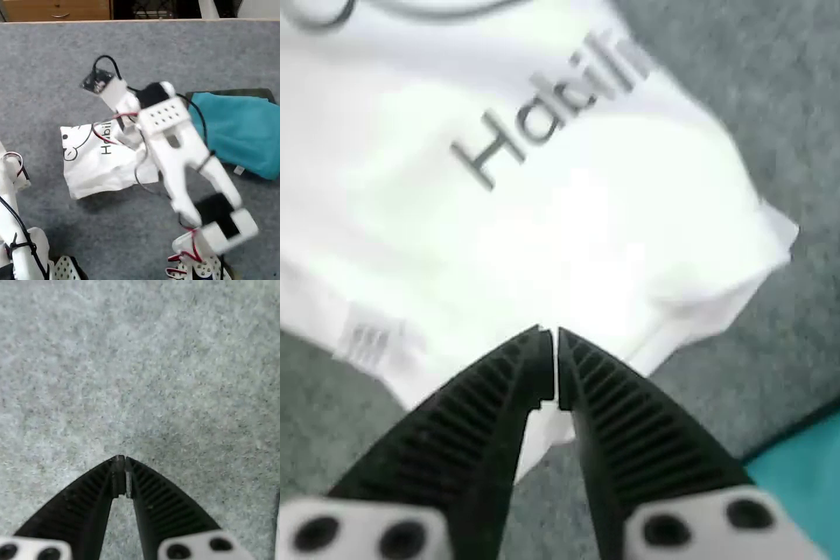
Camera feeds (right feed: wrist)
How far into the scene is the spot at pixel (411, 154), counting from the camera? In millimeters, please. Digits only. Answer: 177
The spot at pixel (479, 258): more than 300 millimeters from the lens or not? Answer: no
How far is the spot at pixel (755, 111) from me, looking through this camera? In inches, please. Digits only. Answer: 7.0
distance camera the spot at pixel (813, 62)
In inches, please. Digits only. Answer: 6.8
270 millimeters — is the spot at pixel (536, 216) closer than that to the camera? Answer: yes
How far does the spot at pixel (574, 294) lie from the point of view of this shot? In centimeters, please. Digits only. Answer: 19.3
